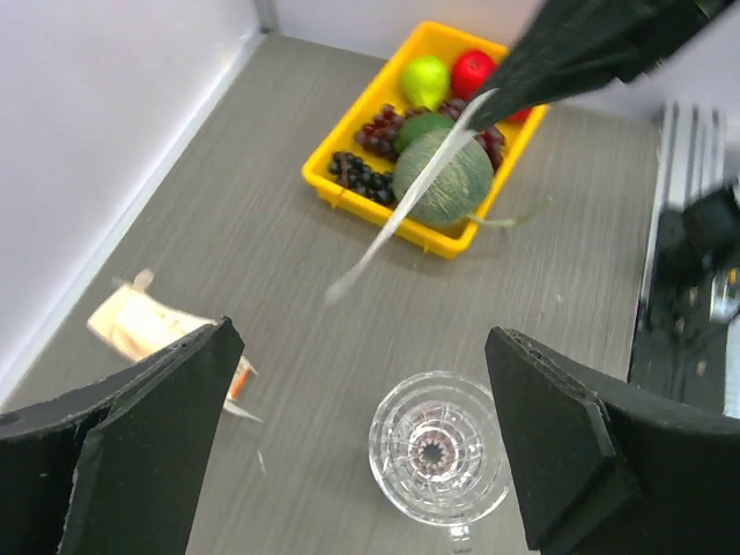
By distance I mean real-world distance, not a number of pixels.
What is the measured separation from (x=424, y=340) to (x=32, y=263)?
0.504 m

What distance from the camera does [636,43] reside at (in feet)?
0.648

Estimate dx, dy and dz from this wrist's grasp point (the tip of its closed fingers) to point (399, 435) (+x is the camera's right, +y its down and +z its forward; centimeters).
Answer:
(2.6, 10.4, 20.6)

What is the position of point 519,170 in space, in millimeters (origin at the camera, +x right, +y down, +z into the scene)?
(225, -165, 685)

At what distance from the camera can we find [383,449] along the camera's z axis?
0.334 m

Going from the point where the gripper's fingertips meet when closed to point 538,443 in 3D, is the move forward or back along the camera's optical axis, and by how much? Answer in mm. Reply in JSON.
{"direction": "back", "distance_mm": 42}

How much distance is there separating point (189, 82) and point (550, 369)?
79.0 centimetres

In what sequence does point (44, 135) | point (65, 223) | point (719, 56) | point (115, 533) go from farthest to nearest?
point (719, 56) → point (65, 223) → point (44, 135) → point (115, 533)

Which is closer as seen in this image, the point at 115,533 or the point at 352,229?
the point at 115,533

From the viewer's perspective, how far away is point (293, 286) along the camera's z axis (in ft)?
2.002

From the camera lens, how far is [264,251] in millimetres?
635

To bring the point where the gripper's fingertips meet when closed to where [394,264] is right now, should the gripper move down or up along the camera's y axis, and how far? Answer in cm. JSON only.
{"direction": "up", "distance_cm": 3.9}

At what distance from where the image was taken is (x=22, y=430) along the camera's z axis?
6.7cm

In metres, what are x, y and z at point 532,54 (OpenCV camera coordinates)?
(0.068, -0.095, 0.191)

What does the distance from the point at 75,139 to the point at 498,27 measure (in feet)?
2.101

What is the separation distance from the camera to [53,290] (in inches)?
23.92

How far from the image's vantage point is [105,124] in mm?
605

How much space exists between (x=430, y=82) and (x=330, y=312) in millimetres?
387

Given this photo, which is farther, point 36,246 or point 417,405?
point 36,246

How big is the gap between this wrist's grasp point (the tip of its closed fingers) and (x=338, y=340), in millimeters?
431

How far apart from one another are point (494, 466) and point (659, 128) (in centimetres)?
65.2

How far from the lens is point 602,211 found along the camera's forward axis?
65.0 cm

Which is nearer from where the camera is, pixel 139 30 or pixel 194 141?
pixel 139 30

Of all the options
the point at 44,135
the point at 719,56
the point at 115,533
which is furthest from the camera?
the point at 719,56

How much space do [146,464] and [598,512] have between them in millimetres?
88

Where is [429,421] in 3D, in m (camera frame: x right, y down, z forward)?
(0.049, 0.118, 0.378)

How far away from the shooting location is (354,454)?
0.515m
